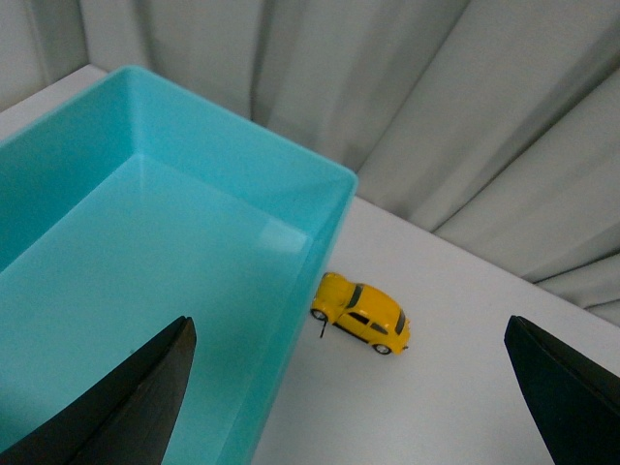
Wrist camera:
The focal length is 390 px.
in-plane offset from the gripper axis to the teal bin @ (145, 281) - 15.5 cm left, 13.6 cm down
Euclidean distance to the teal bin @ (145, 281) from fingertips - 28.8 cm
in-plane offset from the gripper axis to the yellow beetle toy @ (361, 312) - 3.9 cm right, 16.7 cm down
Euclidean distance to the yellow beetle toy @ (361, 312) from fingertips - 26.0 cm
